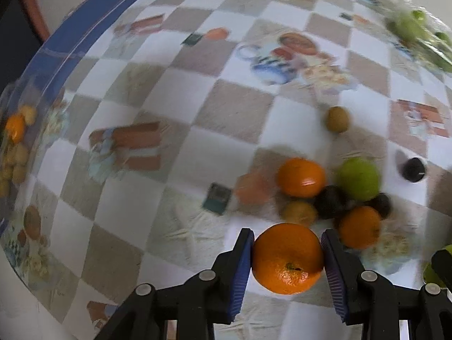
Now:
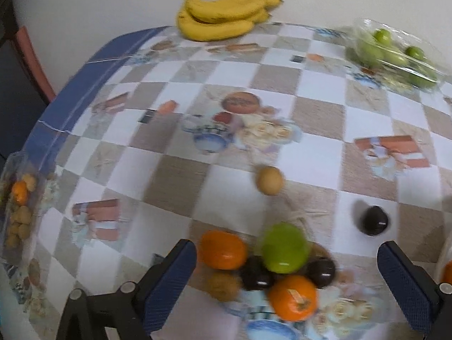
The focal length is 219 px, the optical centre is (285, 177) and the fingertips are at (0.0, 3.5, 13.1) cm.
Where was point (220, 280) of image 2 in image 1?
[302, 207]
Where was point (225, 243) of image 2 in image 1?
[309, 170]
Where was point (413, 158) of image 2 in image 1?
[438, 127]
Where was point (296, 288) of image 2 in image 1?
[373, 215]
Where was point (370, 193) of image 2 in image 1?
[409, 147]
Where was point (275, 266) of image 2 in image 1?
[358, 194]
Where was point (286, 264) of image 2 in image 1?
[369, 191]
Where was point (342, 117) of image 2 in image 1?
[387, 78]
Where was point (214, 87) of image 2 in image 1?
[268, 23]
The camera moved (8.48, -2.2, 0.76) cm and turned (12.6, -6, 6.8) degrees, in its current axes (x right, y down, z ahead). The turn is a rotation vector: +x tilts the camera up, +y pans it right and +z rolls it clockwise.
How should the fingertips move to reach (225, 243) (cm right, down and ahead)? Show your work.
In image 1: (309, 170)
Lens distortion: small
With the camera's turn undone = (309, 170) rotated by (-12.6, 6, -6.8) degrees = (335, 215)
Disparity in x = 335 − 225 = 110 px
Pixels from centre = 335 − 285 = 50 px
Depth = (focal length × move right − pixels from centre × move ahead) / disparity = (219 × 8.48 − 50 × 0.76) / 110 = (1857.12 − 38) / 110 = 1819.12 / 110 = 16.5 cm
Right of the camera ≈ -4.8 cm
Down from the camera ≈ 5.3 cm
From the fingertips = (right, down, depth) − fingertips = (-4.8, 5.3, 16.5) − (0.0, 3.5, 13.1) = (-4.8, 1.8, 3.4) cm
Between the fingers? no
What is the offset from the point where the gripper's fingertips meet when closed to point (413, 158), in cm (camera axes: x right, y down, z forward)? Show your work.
In image 1: (438, 127)
Lens distortion: too large to triangulate
Depth ≈ 23.9 cm
Right of the camera ≈ 16.1 cm
Down from the camera ≈ -2.3 cm
From the fingertips = (right, down, depth) − fingertips = (16.1, -2.3, 23.9) − (0.0, 3.5, 13.1) = (16.1, -5.8, 10.8) cm
Between the fingers? no
